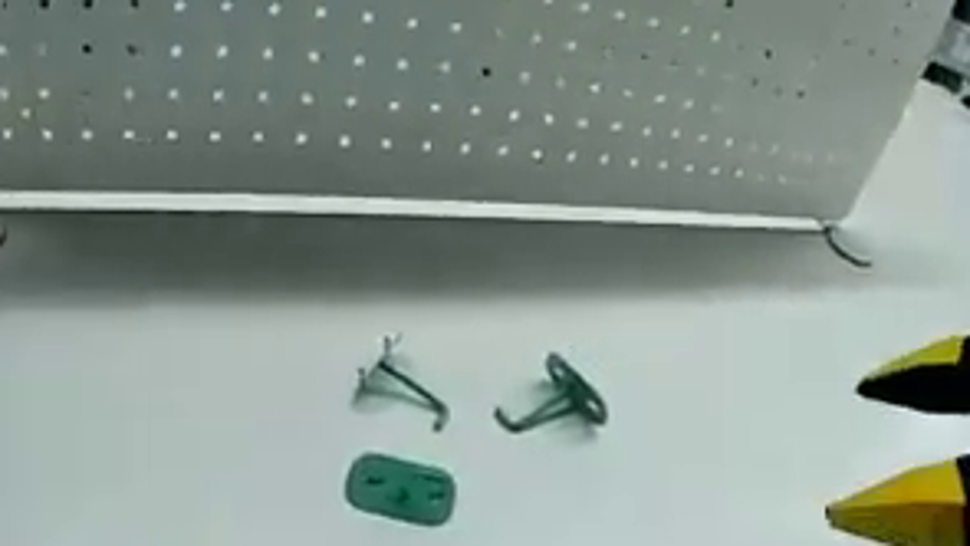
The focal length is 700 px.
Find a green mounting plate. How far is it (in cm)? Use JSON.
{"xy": [409, 491], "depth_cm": 26.9}
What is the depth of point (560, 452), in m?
0.32
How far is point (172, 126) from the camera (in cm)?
34.7
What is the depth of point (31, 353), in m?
0.26
